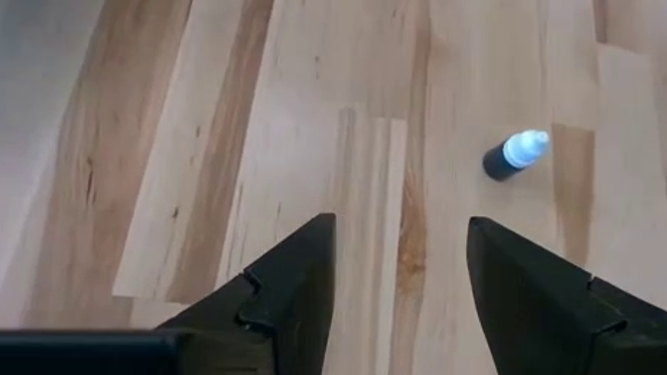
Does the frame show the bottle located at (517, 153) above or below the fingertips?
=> above
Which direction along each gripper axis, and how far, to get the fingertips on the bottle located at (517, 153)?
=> right 0.068 meters, down 0.026 meters, forward 0.137 meters
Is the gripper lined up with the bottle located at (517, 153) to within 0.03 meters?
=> no
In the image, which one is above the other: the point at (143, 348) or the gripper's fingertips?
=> the gripper's fingertips
